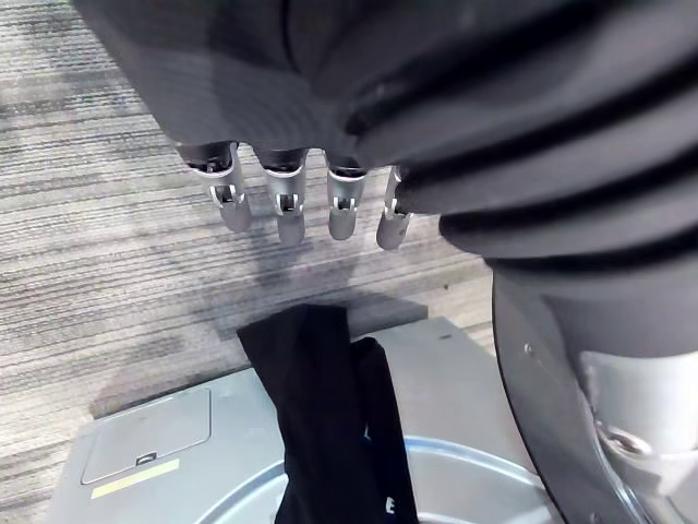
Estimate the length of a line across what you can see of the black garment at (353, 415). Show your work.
Real span: about 12.8 cm
Edges: (281, 429), (396, 407)
Span in pixels = sqrt((396 - 281)^2 + (429 - 407)^2) = 117 px
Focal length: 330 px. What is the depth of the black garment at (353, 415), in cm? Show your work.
Depth = focal length * real span / span in pixels = 330 * 12.8 / 117 = 36.1 cm
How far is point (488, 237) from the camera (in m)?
0.069
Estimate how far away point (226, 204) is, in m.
0.149
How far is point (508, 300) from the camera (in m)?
0.223
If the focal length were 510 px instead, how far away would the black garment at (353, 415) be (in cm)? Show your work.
Depth = focal length * real span / span in pixels = 510 * 12.8 / 117 = 55.8 cm
